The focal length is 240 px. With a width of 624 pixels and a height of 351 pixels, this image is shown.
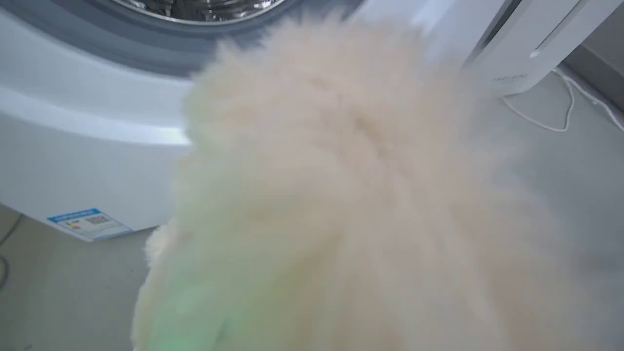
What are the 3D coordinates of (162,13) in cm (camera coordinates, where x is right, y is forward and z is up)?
(-16.7, 26.4, 17.7)

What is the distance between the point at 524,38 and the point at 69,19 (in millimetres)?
818

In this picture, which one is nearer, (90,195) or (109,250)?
(90,195)

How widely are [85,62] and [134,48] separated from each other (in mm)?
45

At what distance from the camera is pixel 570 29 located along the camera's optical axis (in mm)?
556

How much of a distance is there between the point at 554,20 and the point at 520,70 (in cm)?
15.6

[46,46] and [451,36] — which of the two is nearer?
[46,46]

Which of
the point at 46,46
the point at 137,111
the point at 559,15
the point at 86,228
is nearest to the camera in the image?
the point at 46,46

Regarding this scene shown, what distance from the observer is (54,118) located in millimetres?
220

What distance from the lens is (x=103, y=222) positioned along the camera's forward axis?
14.82 inches

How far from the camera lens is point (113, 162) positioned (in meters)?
0.28

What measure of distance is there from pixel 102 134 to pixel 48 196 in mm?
142

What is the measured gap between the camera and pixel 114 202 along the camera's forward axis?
342mm

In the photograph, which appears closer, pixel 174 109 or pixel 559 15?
pixel 174 109

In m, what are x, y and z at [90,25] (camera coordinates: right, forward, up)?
(-0.177, 0.184, 0.117)

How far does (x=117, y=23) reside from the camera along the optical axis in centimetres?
22.0

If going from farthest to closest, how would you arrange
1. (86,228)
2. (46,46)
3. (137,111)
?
(86,228), (137,111), (46,46)

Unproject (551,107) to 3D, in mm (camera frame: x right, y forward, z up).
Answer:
(882, 834, 229)

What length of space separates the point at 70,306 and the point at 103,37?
46.3 centimetres

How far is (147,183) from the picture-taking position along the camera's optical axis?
330 mm

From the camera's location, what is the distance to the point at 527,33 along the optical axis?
53.2 cm

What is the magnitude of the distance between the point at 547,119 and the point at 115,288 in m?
1.28

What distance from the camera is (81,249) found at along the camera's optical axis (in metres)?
0.44
